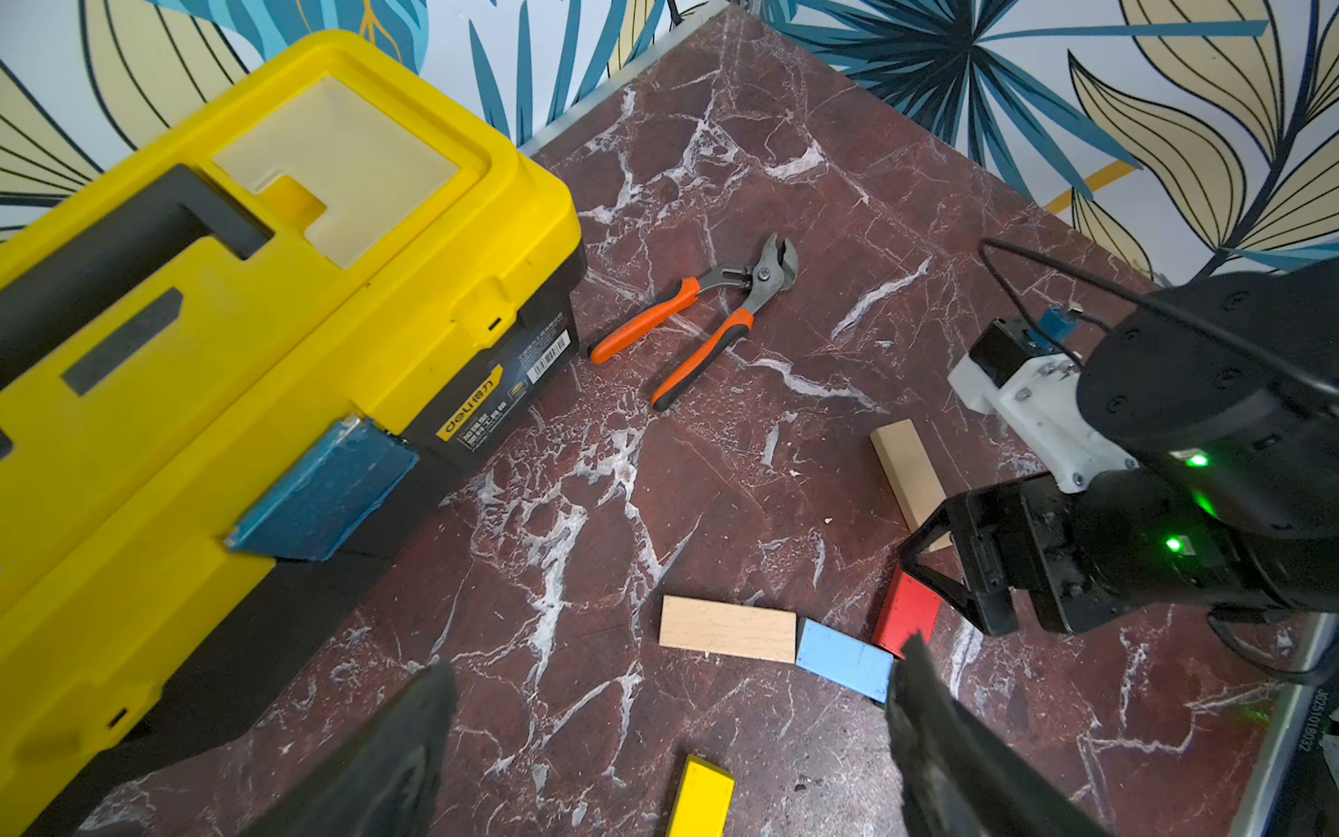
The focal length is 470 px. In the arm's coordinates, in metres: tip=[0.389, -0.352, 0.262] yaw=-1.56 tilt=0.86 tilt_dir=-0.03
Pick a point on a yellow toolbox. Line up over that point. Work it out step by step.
Yellow toolbox: at (254, 289)
Going straight down, the gripper lands at: (652, 638)
Error right in the picture ~ -0.170 m
Error up in the picture ~ 0.130 m
Picture right, in the arm's axes = (cos(yaw), sin(yaw)) = (cos(-1.56), sin(-1.56)) = (0.011, -1.000)
Picture up, in the arm's axes = (-sin(yaw), cos(yaw)) = (1.000, 0.011)
Move = error right * picture right + error up * picture up = -0.170 * (0.011, -1.000) + 0.130 * (1.000, 0.011) = (0.128, 0.171) m
Goal = tip + move = (0.389, -0.352) + (0.128, 0.171) = (0.517, -0.181) m
Length of the move = sqrt(0.128**2 + 0.171**2) = 0.214 m
Already lined up (within 0.02 m)? 0.214 >= 0.02, so no
